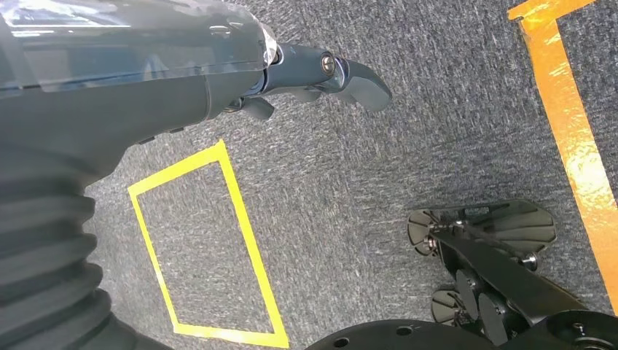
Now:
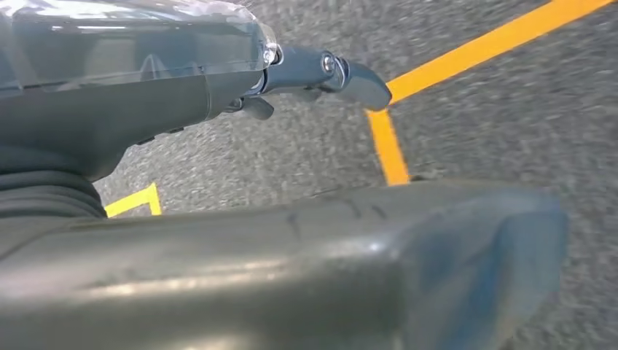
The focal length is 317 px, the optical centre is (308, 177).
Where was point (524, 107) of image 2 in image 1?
out of view
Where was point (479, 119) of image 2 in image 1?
[585, 48]
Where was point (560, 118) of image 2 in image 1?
out of view
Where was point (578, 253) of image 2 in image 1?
out of view
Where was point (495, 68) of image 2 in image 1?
out of view
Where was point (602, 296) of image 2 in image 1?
out of view
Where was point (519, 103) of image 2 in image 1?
out of view
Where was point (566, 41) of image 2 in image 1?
out of view
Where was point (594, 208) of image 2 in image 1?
out of view
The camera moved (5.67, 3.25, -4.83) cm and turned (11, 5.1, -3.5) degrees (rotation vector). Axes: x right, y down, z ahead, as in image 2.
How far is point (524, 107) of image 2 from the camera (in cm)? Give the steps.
In image 1: out of view, so can't triangulate
Depth by eye ≈ 50.1 cm
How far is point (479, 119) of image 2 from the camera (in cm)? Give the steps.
In image 1: (585, 48)
Lens distortion: small
Without the rotation = (585, 48) rotated by (-11, -5.1, 3.5) degrees = (532, 135)
Shift in x = 532 - 479 = 53 px
Pixels from centre = 532 - 308 = 224 px
Depth = (focal length * move right - pixels from centre * move ahead) / shift = (317 * 5.67 - 224 * (-4.83)) / 53 = (1797.39 - (-1081.92)) / 53 = 2879.31 / 53 = 54.3 cm
